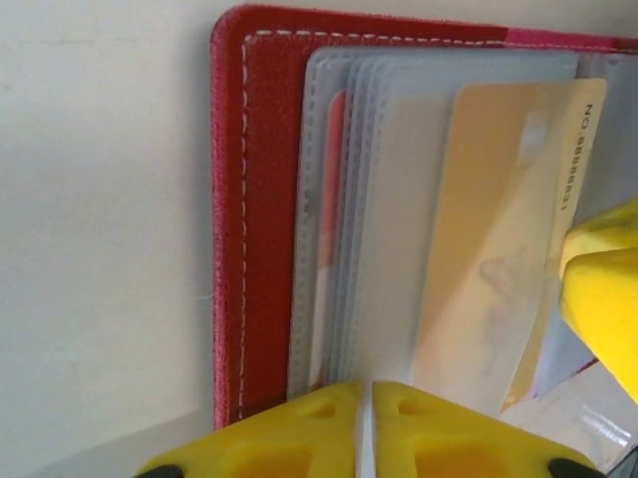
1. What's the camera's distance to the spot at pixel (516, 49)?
95 millimeters.
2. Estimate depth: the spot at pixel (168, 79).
65 millimeters.
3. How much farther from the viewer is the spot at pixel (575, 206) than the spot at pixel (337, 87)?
52 millimeters.
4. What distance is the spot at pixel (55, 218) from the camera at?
64 millimeters.
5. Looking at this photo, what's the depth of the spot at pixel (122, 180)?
67 millimeters.
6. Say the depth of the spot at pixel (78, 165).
63 millimeters.
